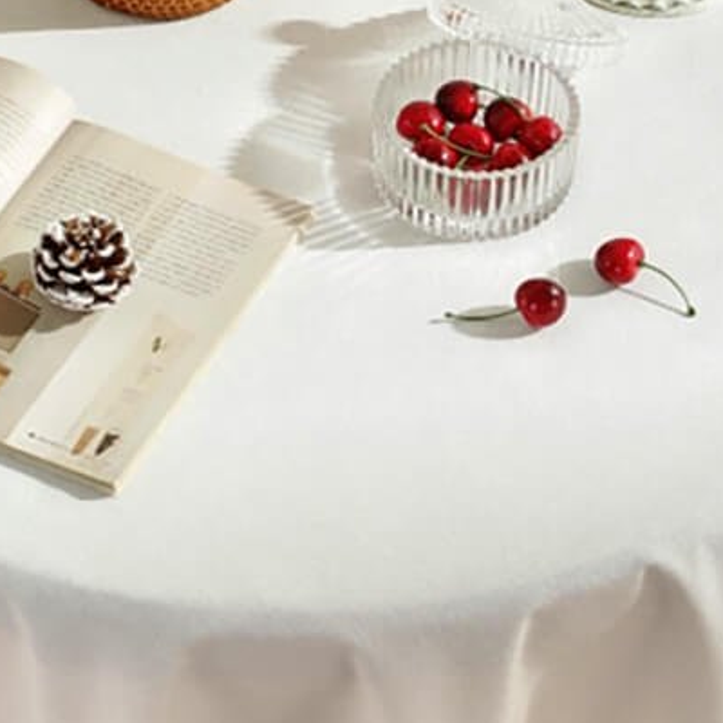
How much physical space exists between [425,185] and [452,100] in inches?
2.0

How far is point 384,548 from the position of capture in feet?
3.71

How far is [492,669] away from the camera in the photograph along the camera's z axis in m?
1.13

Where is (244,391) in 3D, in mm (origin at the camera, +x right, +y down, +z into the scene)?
(-61, 16, 1209)

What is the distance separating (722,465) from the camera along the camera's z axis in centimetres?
117

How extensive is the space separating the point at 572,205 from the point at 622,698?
11.3 inches

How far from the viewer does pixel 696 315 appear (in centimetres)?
125

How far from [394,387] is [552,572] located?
0.14m

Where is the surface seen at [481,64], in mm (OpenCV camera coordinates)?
(71, -176, 1378)

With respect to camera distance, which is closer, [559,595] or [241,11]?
[559,595]

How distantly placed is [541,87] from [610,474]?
29 cm

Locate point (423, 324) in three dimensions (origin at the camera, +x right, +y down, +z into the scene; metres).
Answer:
(0.03, -0.02, 1.25)

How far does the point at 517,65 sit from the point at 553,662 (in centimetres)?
39

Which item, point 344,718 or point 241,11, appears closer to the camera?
point 344,718

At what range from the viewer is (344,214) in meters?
1.31

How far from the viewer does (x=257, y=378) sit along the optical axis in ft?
3.99

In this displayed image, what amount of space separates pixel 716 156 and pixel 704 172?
2cm

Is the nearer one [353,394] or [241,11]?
[353,394]

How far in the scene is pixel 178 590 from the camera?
1107mm

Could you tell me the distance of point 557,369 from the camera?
122 centimetres

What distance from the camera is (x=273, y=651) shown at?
3.64 ft
